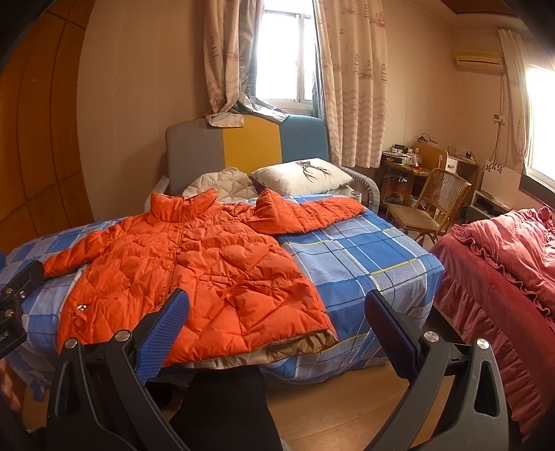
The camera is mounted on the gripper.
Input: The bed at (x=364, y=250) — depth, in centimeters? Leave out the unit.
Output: 50.8
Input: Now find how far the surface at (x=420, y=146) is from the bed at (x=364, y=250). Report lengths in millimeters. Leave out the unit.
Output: 2136
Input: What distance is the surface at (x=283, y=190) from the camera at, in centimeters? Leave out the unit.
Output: 104.9
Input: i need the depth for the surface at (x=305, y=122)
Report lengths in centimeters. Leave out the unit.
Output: 142.1
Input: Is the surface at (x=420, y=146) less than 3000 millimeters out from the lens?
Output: Yes
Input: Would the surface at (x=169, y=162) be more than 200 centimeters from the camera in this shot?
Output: No
